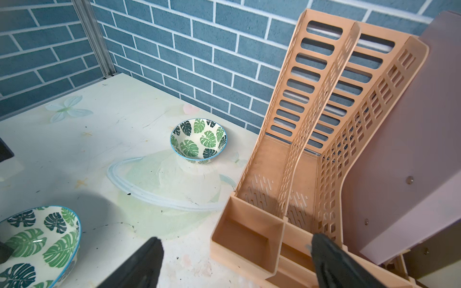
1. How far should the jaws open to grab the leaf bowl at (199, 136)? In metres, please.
0.112
